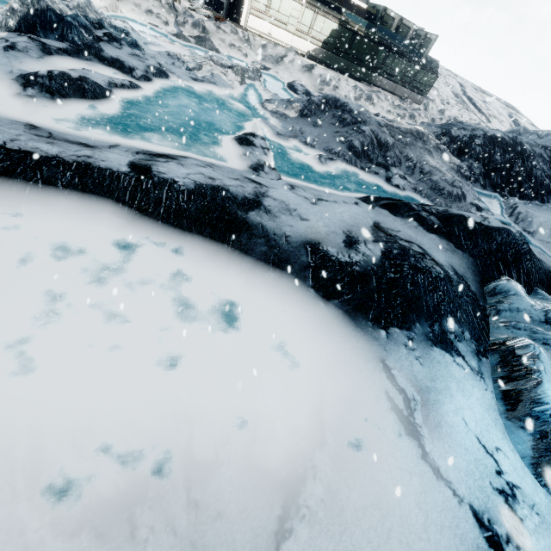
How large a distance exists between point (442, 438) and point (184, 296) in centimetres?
436

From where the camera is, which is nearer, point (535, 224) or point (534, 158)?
point (535, 224)

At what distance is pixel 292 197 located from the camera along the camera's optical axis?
675cm

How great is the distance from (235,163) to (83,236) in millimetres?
4638

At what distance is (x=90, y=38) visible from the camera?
29.3 feet

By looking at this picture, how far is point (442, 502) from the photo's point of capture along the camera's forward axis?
3.39 metres

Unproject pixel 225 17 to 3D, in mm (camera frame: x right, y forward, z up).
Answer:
(-3693, 20203, 18909)

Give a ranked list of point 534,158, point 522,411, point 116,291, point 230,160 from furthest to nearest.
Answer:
point 534,158
point 230,160
point 522,411
point 116,291

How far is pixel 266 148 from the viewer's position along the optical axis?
8.85 metres

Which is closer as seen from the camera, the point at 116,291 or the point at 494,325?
the point at 116,291

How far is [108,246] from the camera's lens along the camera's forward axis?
4457 millimetres

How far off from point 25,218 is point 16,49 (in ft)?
22.1

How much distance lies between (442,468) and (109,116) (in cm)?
1020

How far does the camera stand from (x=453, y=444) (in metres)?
3.95

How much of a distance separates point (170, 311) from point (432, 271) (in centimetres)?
519

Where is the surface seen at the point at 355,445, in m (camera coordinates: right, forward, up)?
(1.03, 3.58, -2.21)

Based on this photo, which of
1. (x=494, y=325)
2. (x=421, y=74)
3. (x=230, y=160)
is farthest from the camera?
(x=421, y=74)

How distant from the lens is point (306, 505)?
2.93m

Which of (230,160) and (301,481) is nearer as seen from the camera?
(301,481)

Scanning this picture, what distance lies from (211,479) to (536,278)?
9.89 metres

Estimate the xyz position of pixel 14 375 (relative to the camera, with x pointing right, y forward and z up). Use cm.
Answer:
(-282, 297, -108)

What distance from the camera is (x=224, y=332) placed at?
164 inches

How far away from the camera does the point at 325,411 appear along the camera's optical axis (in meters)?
3.78
